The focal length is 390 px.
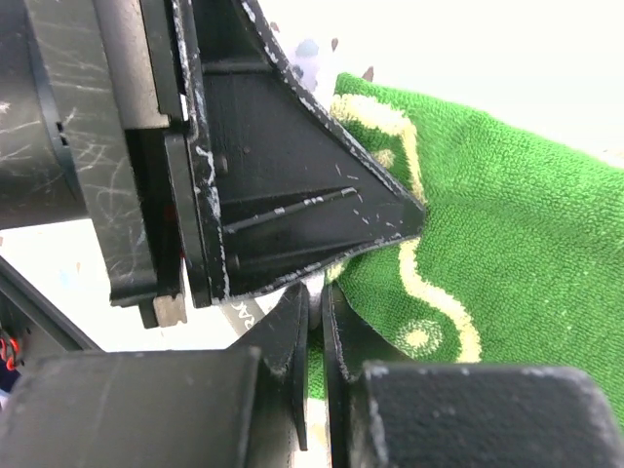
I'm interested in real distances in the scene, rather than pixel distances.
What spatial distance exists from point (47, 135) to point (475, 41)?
5.43 inches

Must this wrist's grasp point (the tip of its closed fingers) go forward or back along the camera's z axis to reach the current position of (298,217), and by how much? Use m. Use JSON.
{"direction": "back", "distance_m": 0.031}

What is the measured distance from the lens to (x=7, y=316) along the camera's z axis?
0.31 metres

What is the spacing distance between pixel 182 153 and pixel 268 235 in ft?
0.12

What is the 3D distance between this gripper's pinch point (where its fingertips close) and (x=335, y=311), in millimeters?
41

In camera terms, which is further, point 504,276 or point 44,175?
point 504,276

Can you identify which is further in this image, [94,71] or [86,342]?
[86,342]

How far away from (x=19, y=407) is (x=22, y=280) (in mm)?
350

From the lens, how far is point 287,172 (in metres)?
0.11

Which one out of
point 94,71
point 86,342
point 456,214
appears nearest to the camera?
point 94,71

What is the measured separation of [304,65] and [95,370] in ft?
0.53

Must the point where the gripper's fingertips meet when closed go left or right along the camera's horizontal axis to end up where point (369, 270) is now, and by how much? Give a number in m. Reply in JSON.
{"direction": "right", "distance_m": 0.021}

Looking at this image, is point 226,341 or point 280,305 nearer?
point 226,341

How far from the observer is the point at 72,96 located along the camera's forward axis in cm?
7.0

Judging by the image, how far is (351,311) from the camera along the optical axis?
108 millimetres

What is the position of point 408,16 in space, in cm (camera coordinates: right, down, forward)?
(3.4, -8.5, 14.5)

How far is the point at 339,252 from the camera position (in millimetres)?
128

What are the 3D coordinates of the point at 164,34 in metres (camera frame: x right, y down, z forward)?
(-0.031, -0.041, 0.076)

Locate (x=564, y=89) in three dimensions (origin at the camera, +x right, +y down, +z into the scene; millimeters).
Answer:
(85, -52, 132)

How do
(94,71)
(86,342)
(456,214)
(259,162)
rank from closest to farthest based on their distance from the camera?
(94,71)
(259,162)
(456,214)
(86,342)

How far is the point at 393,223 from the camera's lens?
0.13 metres

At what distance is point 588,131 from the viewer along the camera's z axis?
13.2 cm

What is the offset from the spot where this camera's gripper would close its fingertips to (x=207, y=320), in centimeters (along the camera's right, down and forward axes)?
(-6.7, 3.1, 8.3)

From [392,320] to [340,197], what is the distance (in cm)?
5.9

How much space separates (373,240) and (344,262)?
0.02 m

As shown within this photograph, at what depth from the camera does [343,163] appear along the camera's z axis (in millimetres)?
117

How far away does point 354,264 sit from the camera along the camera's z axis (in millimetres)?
153
